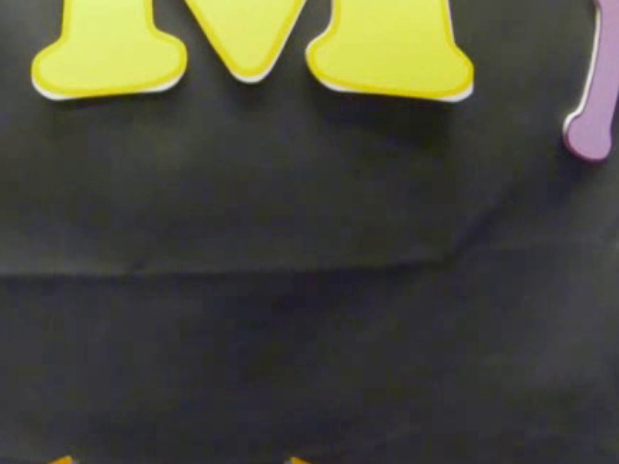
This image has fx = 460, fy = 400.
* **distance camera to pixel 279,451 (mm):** 533
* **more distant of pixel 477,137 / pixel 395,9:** pixel 477,137
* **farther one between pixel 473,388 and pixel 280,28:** pixel 473,388
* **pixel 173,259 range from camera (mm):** 397
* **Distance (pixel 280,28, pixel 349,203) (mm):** 186
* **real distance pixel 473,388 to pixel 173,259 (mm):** 459
